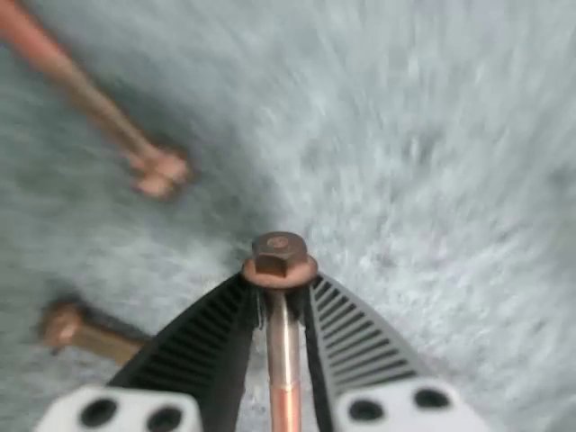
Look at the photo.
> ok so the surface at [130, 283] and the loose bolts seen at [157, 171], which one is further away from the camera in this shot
surface at [130, 283]
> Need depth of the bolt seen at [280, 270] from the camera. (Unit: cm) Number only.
11
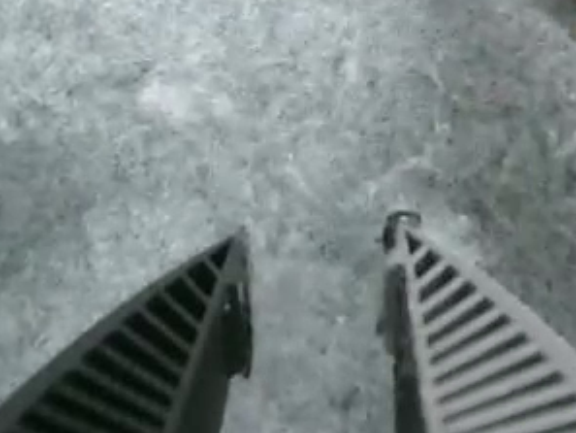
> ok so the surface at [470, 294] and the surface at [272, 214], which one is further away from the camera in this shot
surface at [272, 214]
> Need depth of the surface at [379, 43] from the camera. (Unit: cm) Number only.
22
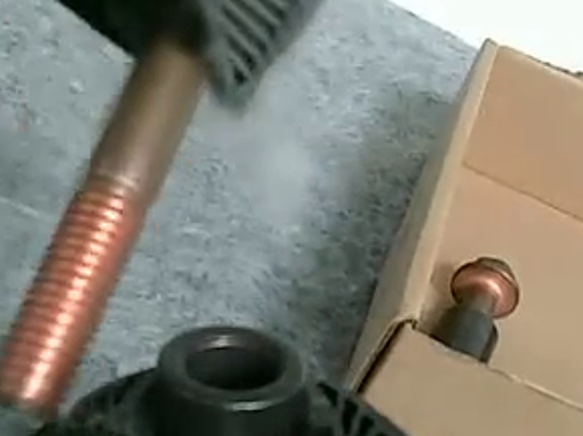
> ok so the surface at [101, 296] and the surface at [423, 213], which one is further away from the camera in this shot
surface at [423, 213]
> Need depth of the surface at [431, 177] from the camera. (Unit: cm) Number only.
27
